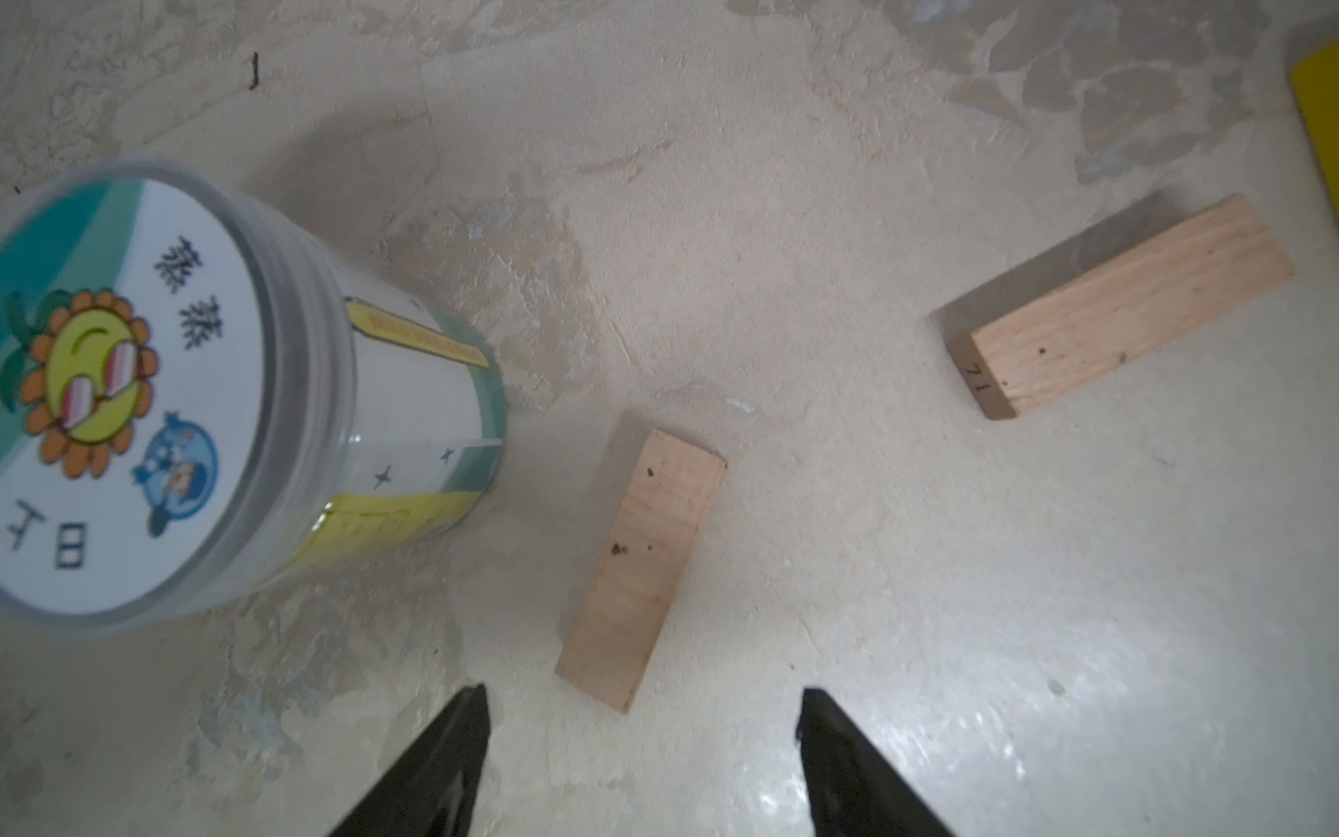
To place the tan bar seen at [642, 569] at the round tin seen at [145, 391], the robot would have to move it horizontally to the left in the image.
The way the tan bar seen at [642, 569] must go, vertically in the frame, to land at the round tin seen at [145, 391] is up.
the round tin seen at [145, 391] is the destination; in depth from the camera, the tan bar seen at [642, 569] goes closer
